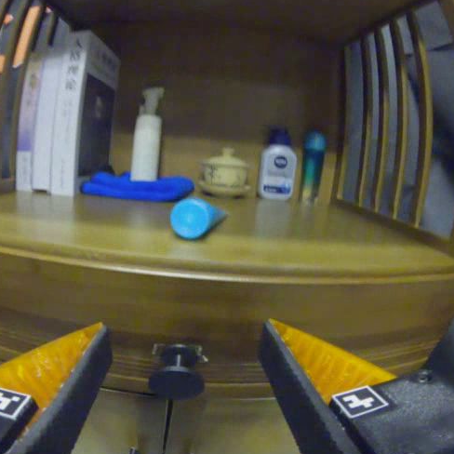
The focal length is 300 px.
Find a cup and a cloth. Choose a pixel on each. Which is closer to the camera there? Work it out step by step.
Cup: at (226, 171), depth ≈ 43.9 cm
Cloth: at (136, 187), depth ≈ 38.3 cm
Compare the depths: 38.3 < 43.9
Closer to the camera: cloth
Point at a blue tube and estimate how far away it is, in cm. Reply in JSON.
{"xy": [196, 217], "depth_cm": 22.0}
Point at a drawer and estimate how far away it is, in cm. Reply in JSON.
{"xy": [180, 318], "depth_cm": 18.3}
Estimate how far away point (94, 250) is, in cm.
18.7
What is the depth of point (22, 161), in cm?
36.6
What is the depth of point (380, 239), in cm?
26.5
